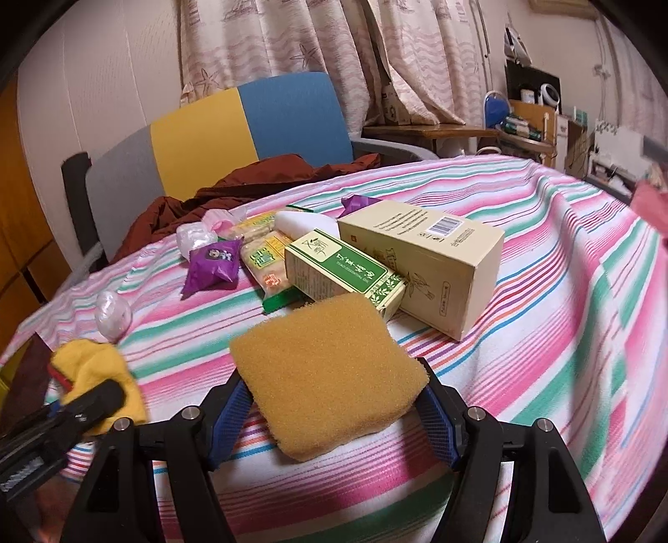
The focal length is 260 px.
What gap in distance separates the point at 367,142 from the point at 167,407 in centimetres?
95.5

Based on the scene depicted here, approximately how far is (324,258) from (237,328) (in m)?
0.08

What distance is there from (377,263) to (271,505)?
0.14 meters

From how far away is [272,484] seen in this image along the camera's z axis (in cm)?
8.6

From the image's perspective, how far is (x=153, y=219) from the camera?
0.49 metres

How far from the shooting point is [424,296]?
0.452ft

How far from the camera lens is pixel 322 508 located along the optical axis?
0.250 ft

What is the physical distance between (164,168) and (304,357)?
39.23 inches

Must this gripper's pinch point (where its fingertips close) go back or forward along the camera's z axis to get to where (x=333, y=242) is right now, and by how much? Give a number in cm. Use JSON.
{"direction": "forward", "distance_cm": 3.0}

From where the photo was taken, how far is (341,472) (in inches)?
3.48

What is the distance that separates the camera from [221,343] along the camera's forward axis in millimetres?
164

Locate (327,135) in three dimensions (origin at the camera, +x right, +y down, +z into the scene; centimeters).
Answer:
(-1.6, -61.0, 87.2)

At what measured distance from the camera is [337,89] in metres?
0.89

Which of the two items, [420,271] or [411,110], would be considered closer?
[420,271]

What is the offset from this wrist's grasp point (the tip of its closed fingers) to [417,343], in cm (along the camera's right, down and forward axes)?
(4.7, -0.7, 0.9)

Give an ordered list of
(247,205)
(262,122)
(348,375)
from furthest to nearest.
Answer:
(262,122), (247,205), (348,375)

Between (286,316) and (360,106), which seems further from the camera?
(360,106)

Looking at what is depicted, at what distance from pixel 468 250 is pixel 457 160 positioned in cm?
46.6

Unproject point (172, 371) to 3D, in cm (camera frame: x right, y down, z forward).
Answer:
(-10.9, 5.5, 14.6)

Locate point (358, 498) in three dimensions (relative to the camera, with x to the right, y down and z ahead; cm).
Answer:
(1.0, 8.2, 7.8)

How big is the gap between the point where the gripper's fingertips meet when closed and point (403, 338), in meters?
0.04

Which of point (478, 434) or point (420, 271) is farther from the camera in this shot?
point (420, 271)

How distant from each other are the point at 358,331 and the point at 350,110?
1.20 m

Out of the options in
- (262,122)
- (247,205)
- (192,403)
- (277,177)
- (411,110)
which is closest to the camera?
(192,403)

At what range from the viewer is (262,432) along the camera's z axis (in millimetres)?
108

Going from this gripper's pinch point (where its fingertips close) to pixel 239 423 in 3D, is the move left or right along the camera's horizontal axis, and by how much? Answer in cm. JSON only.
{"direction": "left", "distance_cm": 3.7}

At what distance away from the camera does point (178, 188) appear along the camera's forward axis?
76.9 centimetres
